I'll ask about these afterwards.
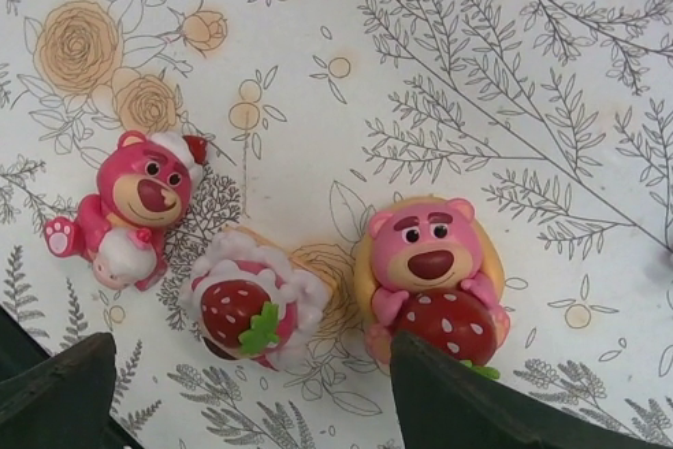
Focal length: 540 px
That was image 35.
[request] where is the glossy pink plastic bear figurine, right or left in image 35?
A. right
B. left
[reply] B.
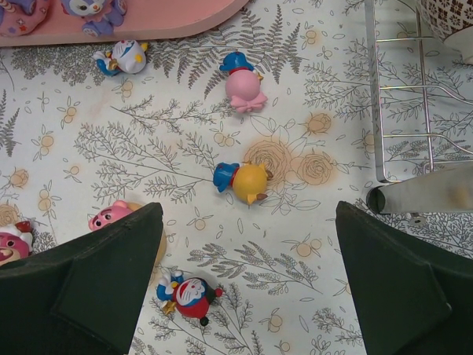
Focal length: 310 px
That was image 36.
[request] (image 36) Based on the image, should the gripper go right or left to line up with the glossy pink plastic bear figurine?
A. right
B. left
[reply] B.
